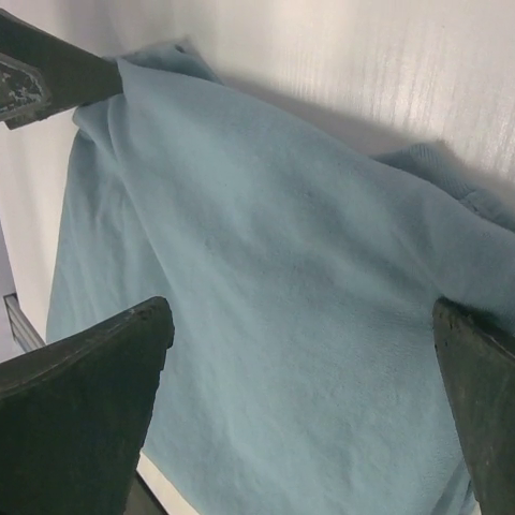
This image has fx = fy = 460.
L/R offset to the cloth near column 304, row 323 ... 0.2 cm to the left
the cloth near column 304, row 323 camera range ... 18.0 cm
